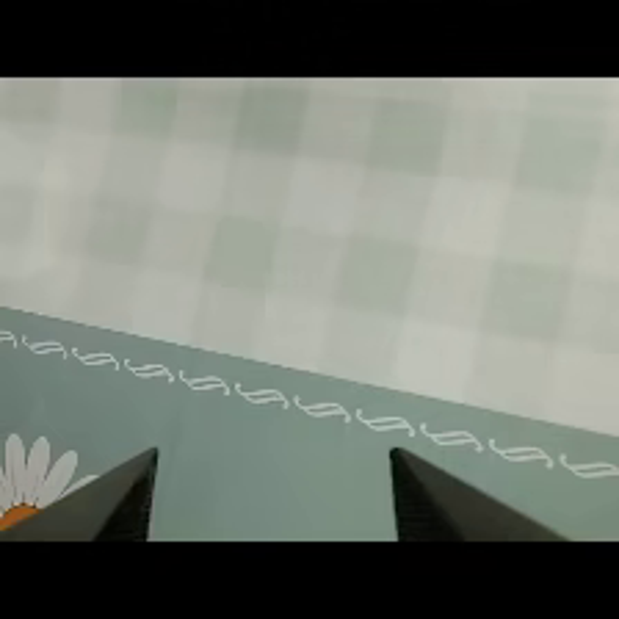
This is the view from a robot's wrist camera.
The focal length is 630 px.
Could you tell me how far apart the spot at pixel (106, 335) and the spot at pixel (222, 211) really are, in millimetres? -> 101 mm or so.
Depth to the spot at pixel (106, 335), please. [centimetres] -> Somewhere near 37.9 cm.
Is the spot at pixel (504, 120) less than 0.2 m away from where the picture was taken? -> nope
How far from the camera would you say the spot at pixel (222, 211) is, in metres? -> Its depth is about 0.369 m.
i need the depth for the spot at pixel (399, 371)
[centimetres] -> Around 34.0 cm.
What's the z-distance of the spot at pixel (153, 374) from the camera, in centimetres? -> I'd estimate 37.1 cm.
